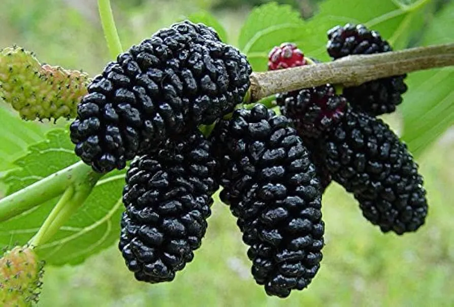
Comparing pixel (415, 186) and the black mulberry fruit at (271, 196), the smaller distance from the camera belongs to the black mulberry fruit at (271, 196).
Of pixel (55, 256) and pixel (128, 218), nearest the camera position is pixel (128, 218).
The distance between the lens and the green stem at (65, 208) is 14.8 cm.
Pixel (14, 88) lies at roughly 14.4 cm from the camera.
